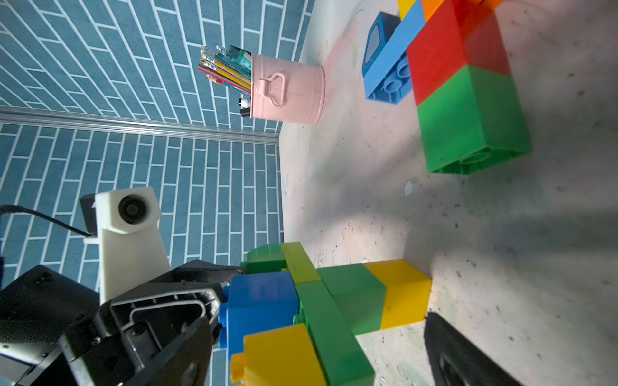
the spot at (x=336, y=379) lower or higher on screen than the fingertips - Lower
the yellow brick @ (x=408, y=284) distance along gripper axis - 2 in
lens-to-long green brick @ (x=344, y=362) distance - 3 in
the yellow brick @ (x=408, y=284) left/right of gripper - Right
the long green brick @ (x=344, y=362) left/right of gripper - Right
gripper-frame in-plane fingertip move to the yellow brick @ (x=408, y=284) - Right by 3 in, down by 1 in
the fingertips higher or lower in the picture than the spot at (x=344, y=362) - Higher
